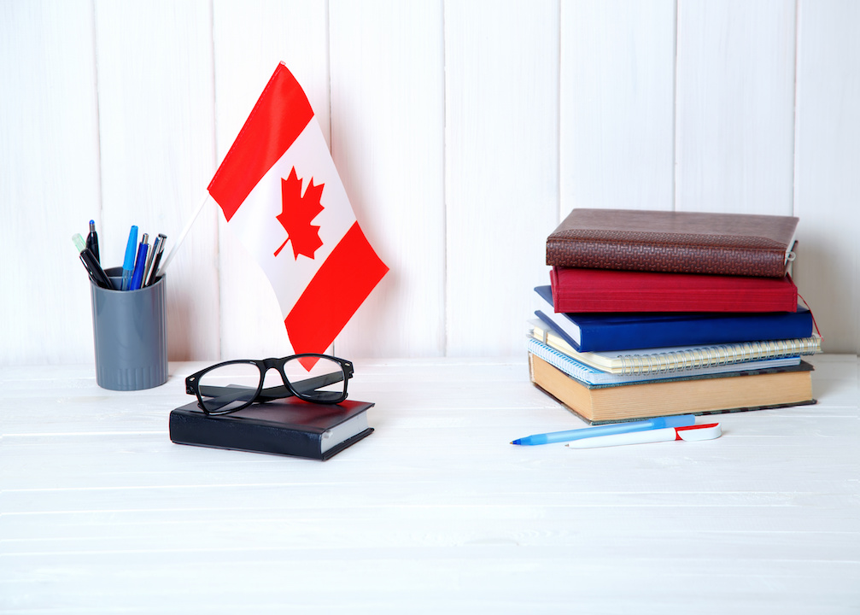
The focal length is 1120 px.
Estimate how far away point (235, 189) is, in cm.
97.3
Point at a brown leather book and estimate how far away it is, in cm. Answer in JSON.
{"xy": [673, 242], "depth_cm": 87.9}
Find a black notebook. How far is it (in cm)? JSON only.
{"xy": [276, 426], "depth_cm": 80.3}
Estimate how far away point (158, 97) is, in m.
1.051
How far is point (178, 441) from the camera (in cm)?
83.1
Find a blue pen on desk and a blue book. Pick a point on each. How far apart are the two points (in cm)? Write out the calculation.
Blue pen on desk: at (609, 430), depth ≈ 83.3 cm
Blue book: at (669, 327), depth ≈ 87.0 cm
Offset across the image ≈ 9.3 cm
Depth offset = 87.0 - 83.3 = 3.7 cm
Distance = √(offset across the image² + depth offset²) = √(9.3² + 3.7²) = 10.0 cm
